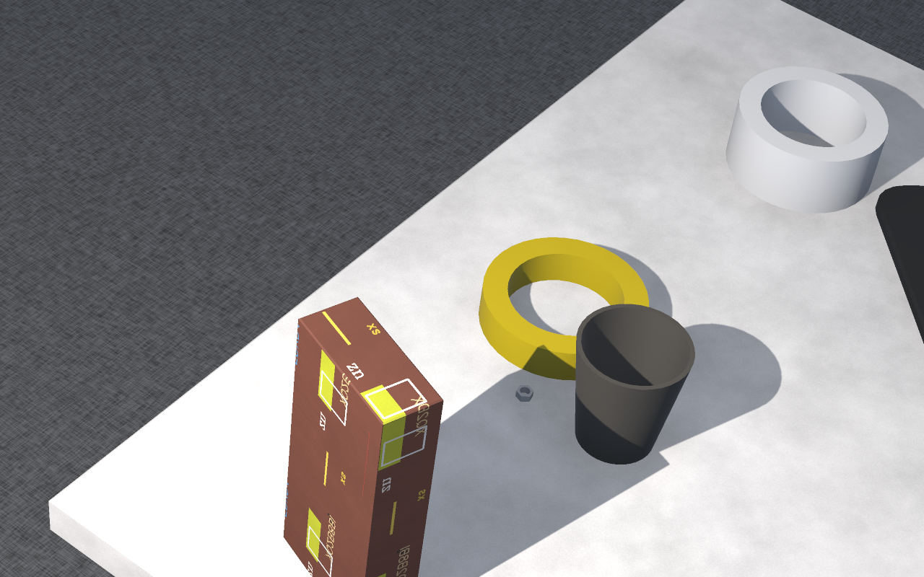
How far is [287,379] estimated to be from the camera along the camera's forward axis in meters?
1.221

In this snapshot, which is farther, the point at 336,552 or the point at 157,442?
the point at 157,442

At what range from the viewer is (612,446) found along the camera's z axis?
46.67 inches

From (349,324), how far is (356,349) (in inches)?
0.72

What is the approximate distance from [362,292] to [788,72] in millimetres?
371

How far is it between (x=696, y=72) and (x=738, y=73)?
3.3cm

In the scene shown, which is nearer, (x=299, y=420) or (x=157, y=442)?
(x=299, y=420)

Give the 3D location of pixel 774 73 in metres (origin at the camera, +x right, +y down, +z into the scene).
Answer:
(0.227, -0.156, 1.426)

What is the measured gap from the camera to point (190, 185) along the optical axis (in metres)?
2.614

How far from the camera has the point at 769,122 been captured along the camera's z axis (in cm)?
144.4

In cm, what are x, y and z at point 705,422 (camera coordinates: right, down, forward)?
(15.3, 8.4, 123.3)

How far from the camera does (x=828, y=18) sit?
3.053 metres

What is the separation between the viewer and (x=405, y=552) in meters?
1.052

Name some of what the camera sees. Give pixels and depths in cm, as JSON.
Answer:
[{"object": "nut", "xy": [525, 390], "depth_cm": 123.3}]

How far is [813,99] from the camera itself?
143.5cm

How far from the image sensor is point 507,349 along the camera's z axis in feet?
4.094

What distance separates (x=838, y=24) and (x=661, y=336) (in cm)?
196.0

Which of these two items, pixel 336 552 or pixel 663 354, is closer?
pixel 336 552
